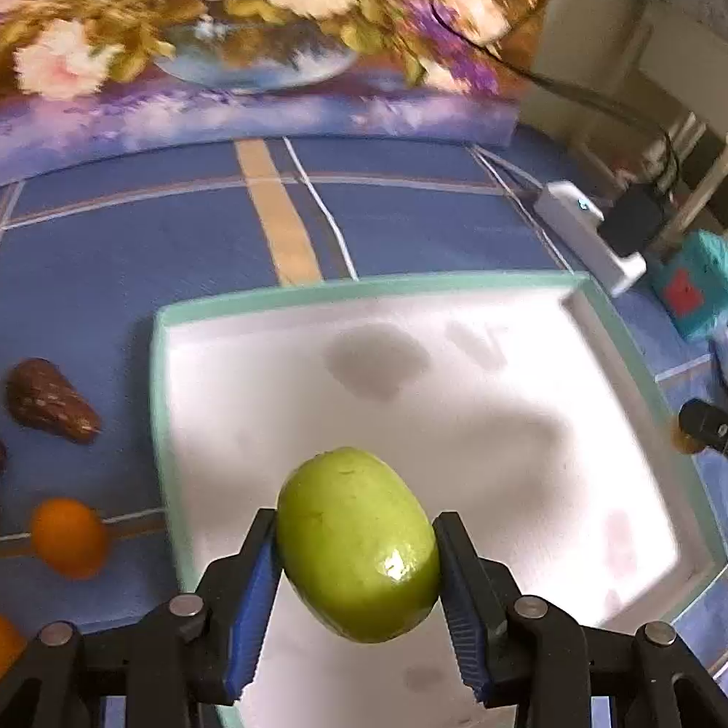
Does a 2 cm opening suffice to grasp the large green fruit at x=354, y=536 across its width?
no
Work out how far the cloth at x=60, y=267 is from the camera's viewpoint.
23.1 cm
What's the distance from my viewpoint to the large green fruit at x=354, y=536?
9.3 cm
